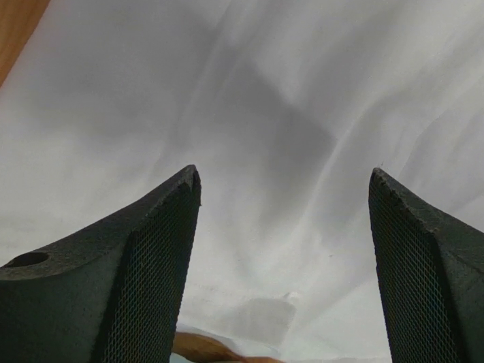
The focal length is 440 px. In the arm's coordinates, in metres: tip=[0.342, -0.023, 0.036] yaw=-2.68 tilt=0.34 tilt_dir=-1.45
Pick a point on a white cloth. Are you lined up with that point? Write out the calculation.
White cloth: at (310, 28)
Going straight down, the gripper lands at: (275, 132)
Gap right in the image ≈ 0.012 m
Gap up in the image ≈ 0.043 m
Image right, in the arm's axes = (cos(yaw), sin(yaw)) = (cos(-2.68), sin(-2.68)) = (-0.895, -0.445)
Image up, in the arm's axes = (-sin(yaw), cos(yaw)) = (0.445, -0.895)
Move = gap right * image right + gap up * image up = 0.012 * (-0.895, -0.445) + 0.043 * (0.445, -0.895) = (0.008, -0.044) m
Goal = tip + move = (0.342, -0.023) + (0.008, -0.044) = (0.350, -0.067) m
Length of the move = sqrt(0.008^2 + (-0.044)^2) = 0.045 m
Lined up (within 0.02 m)? 0.045 >= 0.02, so no
